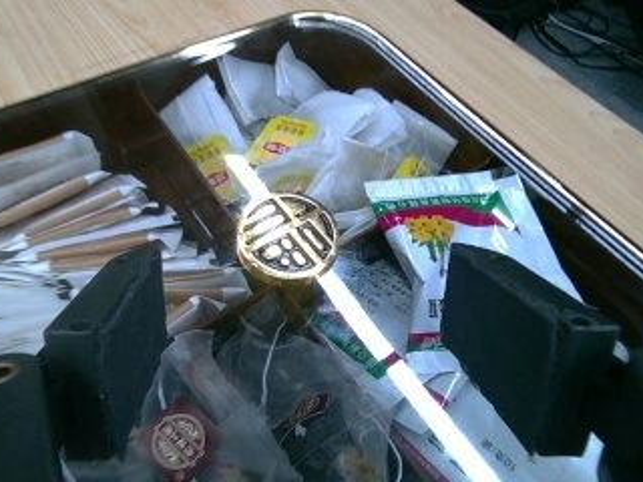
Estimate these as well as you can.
[INFO] true width of the round black-and-gold medallion (inches): 1.2
[INFO] the round black-and-gold medallion observed depth (inches): 5.4
